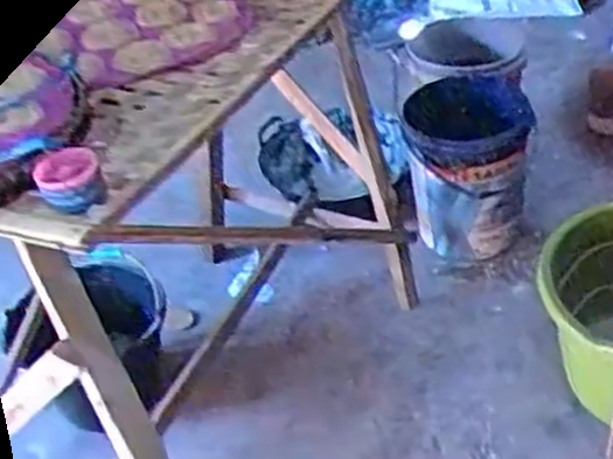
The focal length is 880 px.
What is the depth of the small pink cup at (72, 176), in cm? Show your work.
Edge pixels: (33, 180), (103, 180)
Real size ~ 7.6 cm
Size in the image = 103 - 33 = 70 px
Depth = focal length * real size / size in the image = 880 * 7.6 / 70 = 95.5 cm
